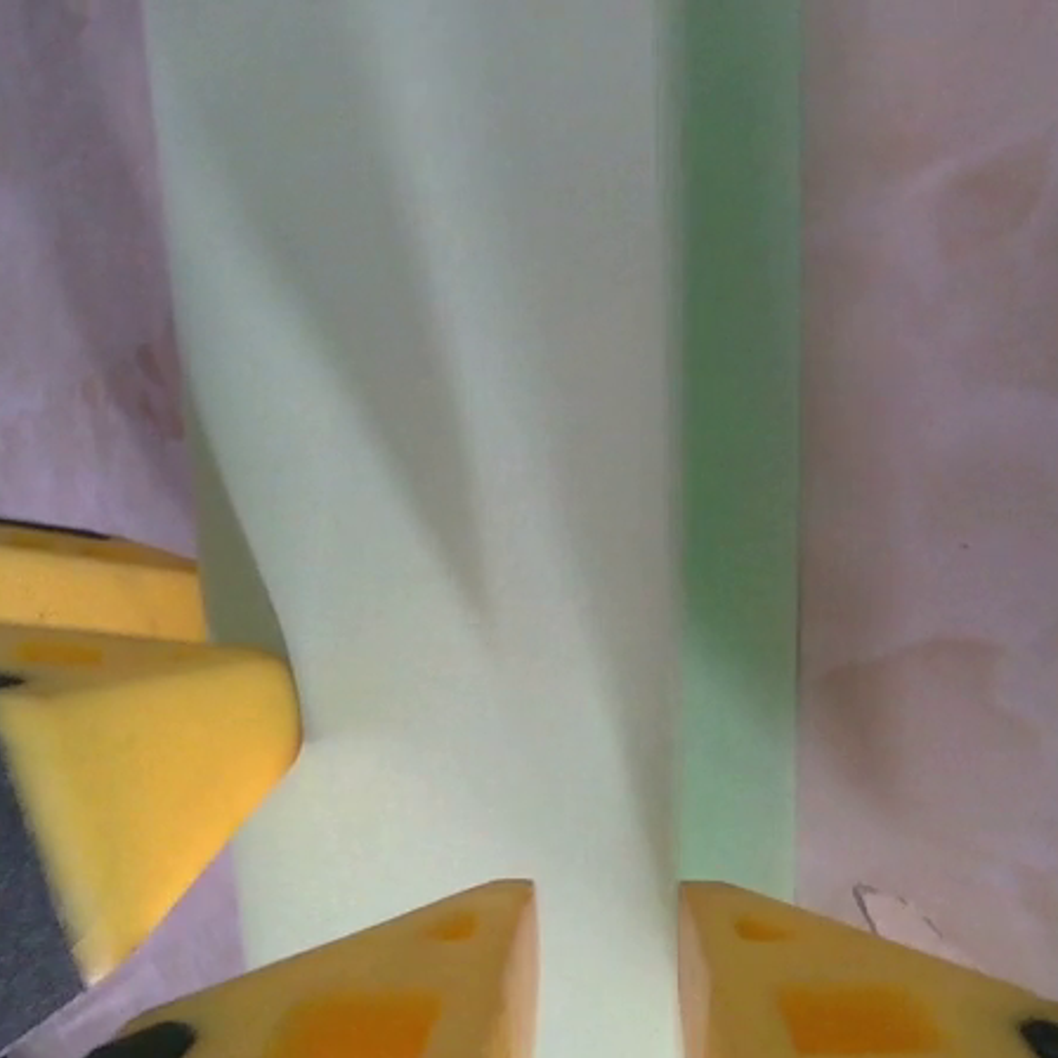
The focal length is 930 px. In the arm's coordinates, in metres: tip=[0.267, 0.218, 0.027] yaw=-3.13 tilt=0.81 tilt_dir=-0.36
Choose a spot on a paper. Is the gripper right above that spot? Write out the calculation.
Paper: pixel (464, 426)
Where the gripper would land: (686, 883)
Gap right in the picture ≈ -0.028 m
Gap up in the picture ≈ 0.049 m
Picture right, in the arm's axes = (cos(yaw), sin(yaw)) = (cos(-3.13), sin(-3.13)) = (-1.000, -0.012)
Picture up, in the arm's axes = (-sin(yaw), cos(yaw)) = (0.012, -1.000)
Move = gap right * picture right + gap up * picture up = -0.028 * (-1.000, -0.012) + 0.049 * (0.012, -1.000) = (0.029, -0.049) m
Target = tip + move = (0.267, 0.218) + (0.029, -0.049) = (0.296, 0.169) m
Distance to move = sqrt(0.029^2 + (-0.049)^2) = 0.057 m
Lined up (within 0.02 m)? 0.057 >= 0.02, so no
